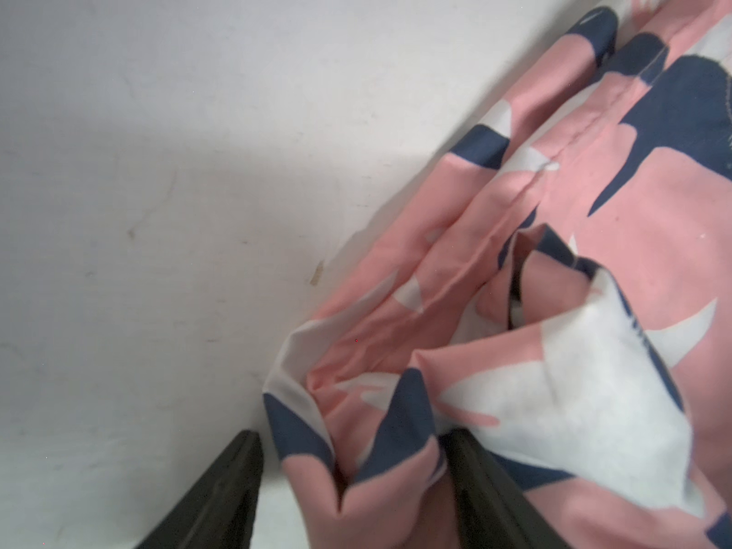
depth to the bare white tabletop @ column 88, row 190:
75 mm.
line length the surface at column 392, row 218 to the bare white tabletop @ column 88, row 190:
82 mm.
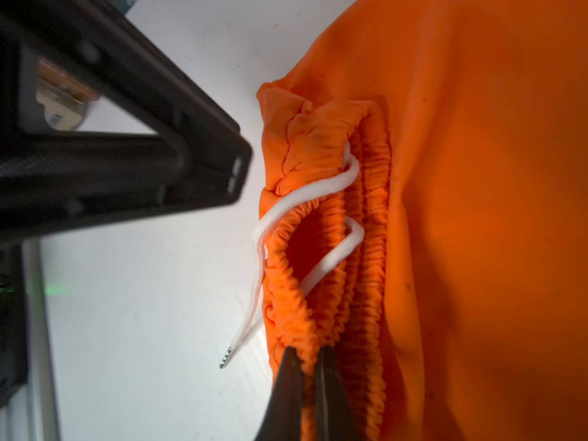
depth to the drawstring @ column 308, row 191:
101 mm.
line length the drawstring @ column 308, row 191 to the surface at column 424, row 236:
62 mm.
